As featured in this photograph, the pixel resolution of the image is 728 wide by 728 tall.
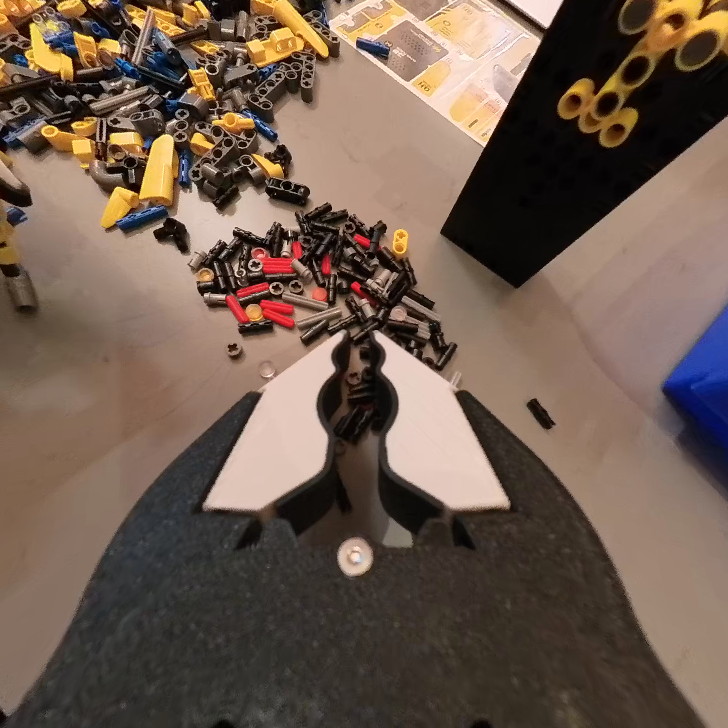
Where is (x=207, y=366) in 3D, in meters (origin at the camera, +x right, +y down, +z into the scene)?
(-0.073, 0.001, 0.144)

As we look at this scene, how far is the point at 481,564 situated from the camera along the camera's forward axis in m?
0.051

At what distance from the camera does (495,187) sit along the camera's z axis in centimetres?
14.0

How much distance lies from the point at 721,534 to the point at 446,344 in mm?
164

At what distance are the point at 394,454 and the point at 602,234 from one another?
8.52 inches

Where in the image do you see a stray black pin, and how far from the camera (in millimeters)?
(541,413), 153 millimeters

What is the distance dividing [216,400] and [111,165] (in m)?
0.136

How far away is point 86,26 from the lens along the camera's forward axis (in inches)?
6.74

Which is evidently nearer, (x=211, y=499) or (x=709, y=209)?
(x=211, y=499)

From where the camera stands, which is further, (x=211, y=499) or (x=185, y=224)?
(x=185, y=224)

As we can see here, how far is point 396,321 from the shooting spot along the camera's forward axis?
0.500 feet

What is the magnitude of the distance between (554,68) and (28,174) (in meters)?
0.242

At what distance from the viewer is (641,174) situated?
105 millimetres

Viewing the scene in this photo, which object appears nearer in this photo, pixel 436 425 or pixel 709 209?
pixel 436 425

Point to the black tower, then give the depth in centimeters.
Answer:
(571,157), 11.3 centimeters

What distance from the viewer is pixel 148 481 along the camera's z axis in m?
0.127

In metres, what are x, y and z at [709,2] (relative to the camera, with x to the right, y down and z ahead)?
(0.084, -0.088, 0.074)

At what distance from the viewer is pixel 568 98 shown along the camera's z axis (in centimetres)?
9.8

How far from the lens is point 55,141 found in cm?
15.9
